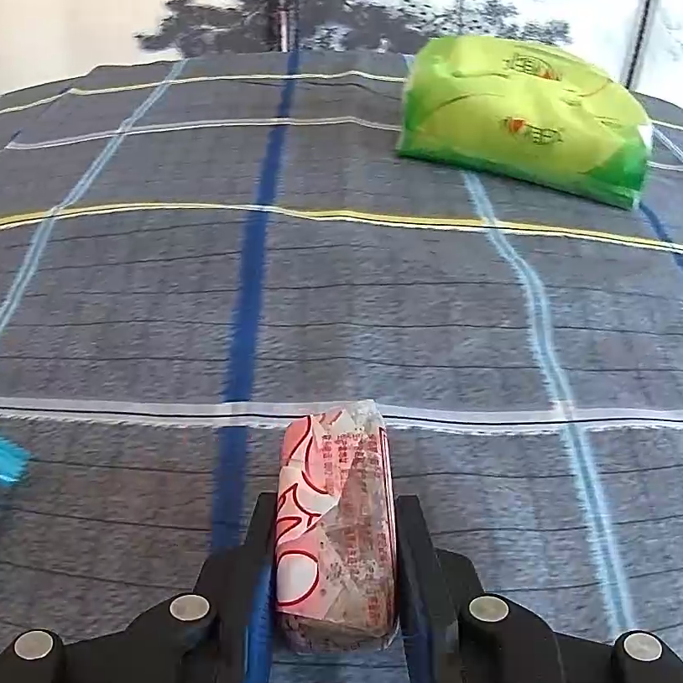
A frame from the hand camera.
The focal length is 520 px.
the pink-and-white snack broader than 3.8 cm
Return a boolean.
Answer: False
What's farther from the viewpoint: the green tissue pack or the pink-and-white snack?
Answer: green tissue pack
